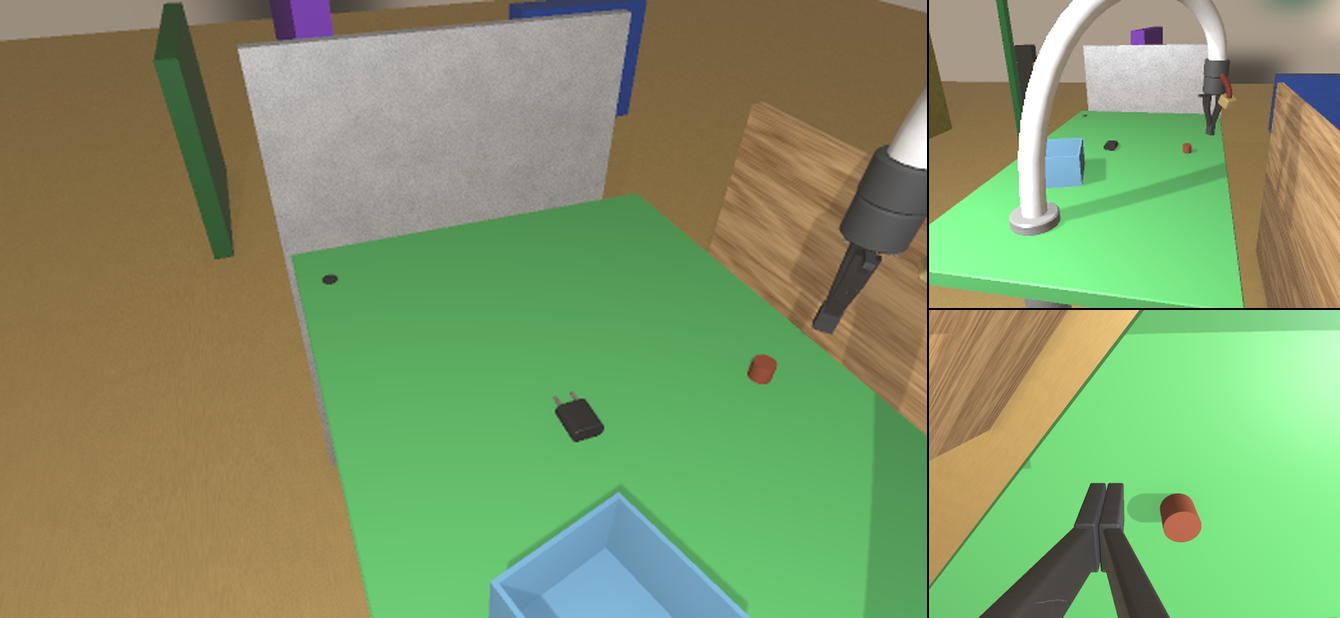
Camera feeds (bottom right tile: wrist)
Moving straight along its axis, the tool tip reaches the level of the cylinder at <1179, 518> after 0.035 m.
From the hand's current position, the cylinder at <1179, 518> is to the right.
